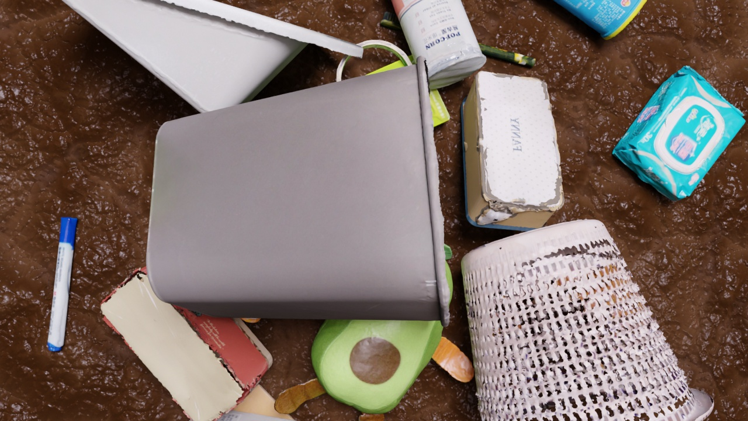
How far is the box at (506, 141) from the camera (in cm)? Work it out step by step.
Endpoints: (508, 74), (515, 230)
Physical size ≈ 16.6 cm
Apparent size = √((515 − 508)² + (230 − 74)²) = 156 px
Focal length ≈ 540 px
Distance = focal length × physical size / apparent size = 540 × 16.6 / 156 = 57.5 cm
